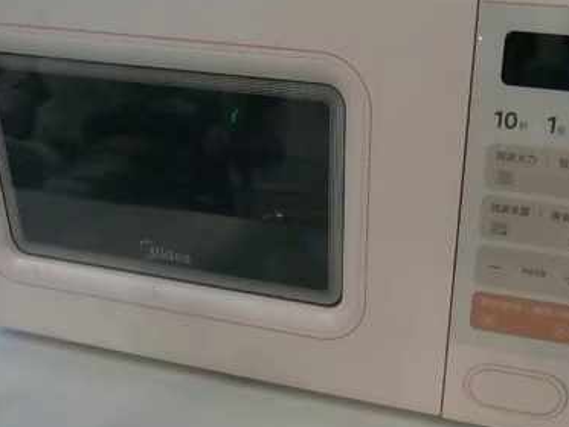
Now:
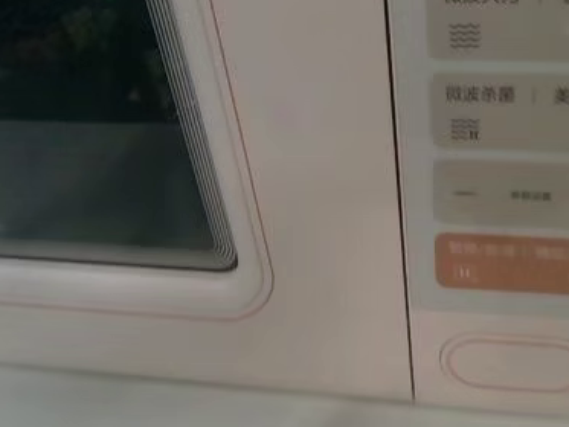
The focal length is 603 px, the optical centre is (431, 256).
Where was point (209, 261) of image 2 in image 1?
[322, 298]
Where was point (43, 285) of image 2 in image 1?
[203, 303]
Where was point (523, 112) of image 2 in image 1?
[533, 222]
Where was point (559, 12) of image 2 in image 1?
[557, 171]
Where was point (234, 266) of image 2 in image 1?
[338, 302]
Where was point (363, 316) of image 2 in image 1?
[417, 345]
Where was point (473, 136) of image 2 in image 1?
[503, 233]
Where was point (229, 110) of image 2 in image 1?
[362, 203]
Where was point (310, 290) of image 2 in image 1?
[385, 323]
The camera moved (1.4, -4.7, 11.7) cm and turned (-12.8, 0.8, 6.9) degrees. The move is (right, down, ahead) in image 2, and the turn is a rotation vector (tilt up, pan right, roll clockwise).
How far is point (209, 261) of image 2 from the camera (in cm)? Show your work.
Same point in image 1: (322, 298)
Lens distortion: small
With the camera's turn undone = (322, 298) rotated by (12.8, -0.8, -6.9) degrees = (310, 176)
Shift in x = 310 − 209 = 101 px
Pixels from centre = 310 − 431 = -121 px
Depth = (focal length × move right − pixels from centre × move ahead) ÷ shift = (603 × 1.4 − (-121) × 11.7) ÷ 101 = (844.2 − (-1415.7)) ÷ 101 = 2259.9 ÷ 101 = 22.4 cm
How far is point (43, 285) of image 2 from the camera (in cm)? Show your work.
Same point in image 1: (203, 303)
Lens distortion: small
With the camera's turn undone = (203, 303) rotated by (12.8, -0.8, -6.9) degrees = (192, 196)
Shift in x = 192 − 43 = 149 px
Pixels from centre = 192 − 431 = -239 px
Depth = (focal length × move right − pixels from centre × move ahead) ÷ shift = (603 × 1.4 − (-239) × 11.7) ÷ 149 = (844.2 − (-2796.3)) ÷ 149 = 3640.5 ÷ 149 = 24.4 cm
